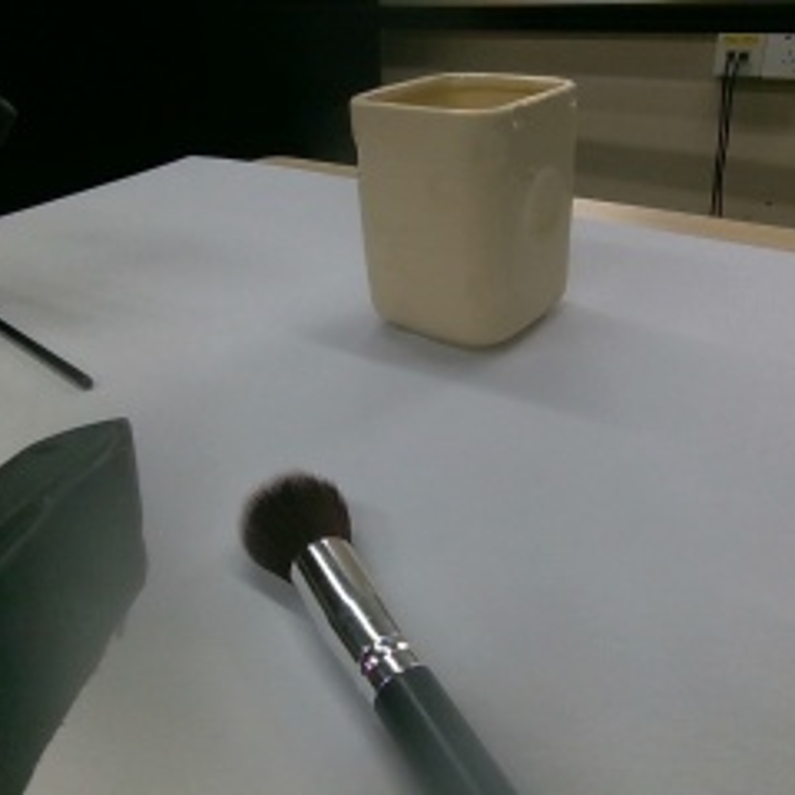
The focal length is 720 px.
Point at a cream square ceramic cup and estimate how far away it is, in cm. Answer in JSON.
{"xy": [465, 137], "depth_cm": 28.1}
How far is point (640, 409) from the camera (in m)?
0.290
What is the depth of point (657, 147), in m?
1.474
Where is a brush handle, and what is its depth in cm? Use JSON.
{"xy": [422, 720], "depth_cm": 16.3}
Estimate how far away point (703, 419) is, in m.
0.281
